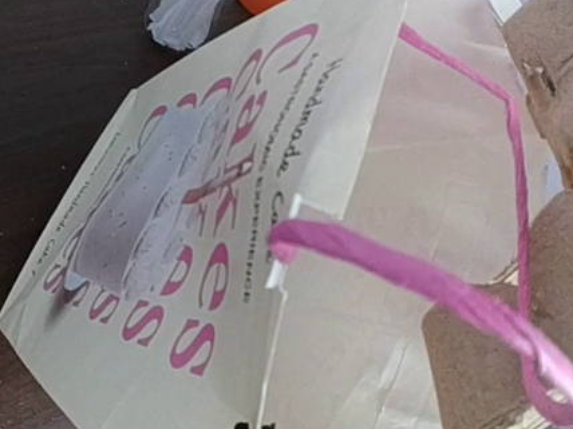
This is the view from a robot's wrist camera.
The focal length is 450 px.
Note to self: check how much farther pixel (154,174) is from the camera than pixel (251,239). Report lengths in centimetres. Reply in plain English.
It's 8.3 centimeters farther away.
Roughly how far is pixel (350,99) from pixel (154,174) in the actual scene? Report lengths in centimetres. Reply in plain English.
Around 11.7 centimeters, point to point.
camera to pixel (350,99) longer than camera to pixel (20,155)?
no
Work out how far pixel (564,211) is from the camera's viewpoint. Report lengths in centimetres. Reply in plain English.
That's 10.5 centimeters.
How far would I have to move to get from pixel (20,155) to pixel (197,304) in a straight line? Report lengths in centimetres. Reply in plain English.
They're about 29.0 centimeters apart.
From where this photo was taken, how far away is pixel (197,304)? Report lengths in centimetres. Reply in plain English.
Close to 13.1 centimeters.
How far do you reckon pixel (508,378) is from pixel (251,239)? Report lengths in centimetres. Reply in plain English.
I'd say 6.9 centimeters.
